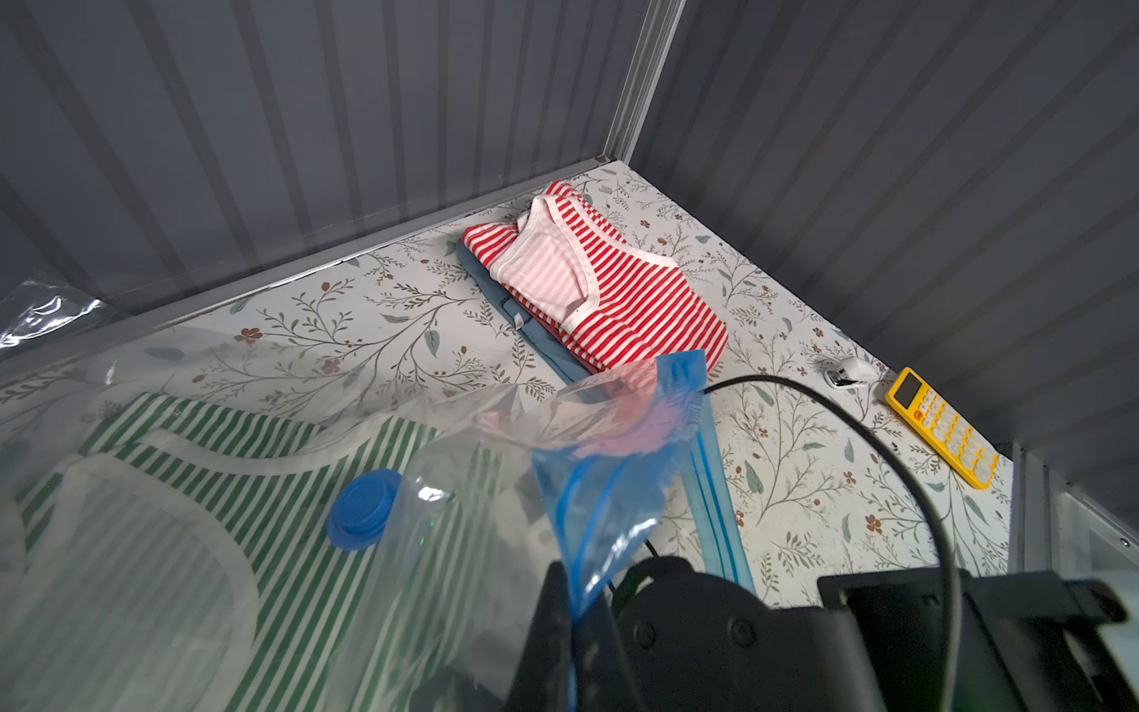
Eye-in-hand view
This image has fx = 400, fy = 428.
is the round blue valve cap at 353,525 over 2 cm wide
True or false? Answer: true
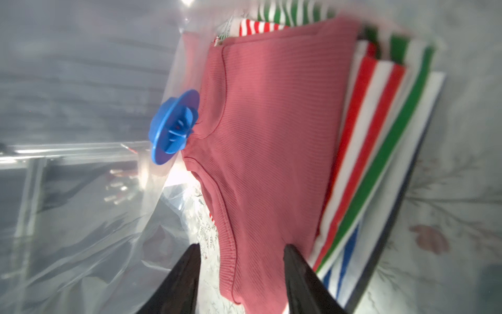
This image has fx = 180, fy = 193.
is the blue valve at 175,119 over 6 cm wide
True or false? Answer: false
